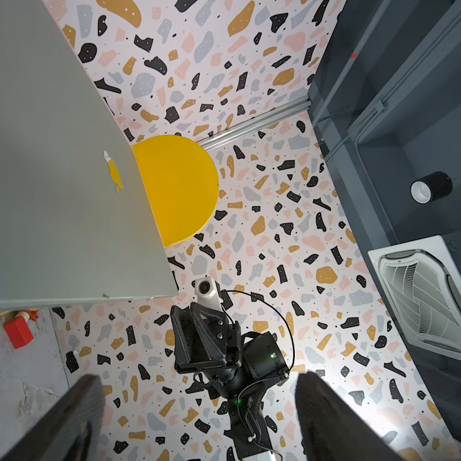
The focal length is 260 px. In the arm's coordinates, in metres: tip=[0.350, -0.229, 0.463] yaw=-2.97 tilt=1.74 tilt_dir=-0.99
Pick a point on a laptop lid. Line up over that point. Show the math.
Laptop lid: pixel (29, 159)
Spot straight below the gripper: (108, 427)
Gap right in the picture: about -0.100 m
Gap up in the picture: about 0.010 m
Picture right, in the arm's axes = (cos(yaw), sin(yaw)) = (cos(-2.97), sin(-2.97)) = (-0.985, -0.171)
Picture up, in the arm's axes = (-sin(yaw), cos(yaw)) = (0.171, -0.985)
Move = gap right * picture right + gap up * picture up = -0.100 * (-0.985, -0.171) + 0.010 * (0.171, -0.985) = (0.100, 0.007) m
New position = tip + move = (0.350, -0.229) + (0.100, 0.007) = (0.450, -0.222) m
Distance to move = sqrt(0.100^2 + 0.007^2) = 0.100 m
Lined up already (within 0.02 m)? 0.100 >= 0.02, so no
